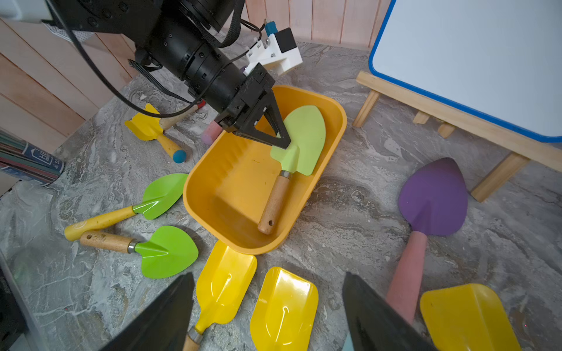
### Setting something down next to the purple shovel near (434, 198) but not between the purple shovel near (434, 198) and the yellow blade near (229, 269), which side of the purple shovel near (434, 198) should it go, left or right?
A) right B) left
A) right

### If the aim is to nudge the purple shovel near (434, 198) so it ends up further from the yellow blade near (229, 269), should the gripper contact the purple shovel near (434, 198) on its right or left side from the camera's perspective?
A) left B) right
A) left

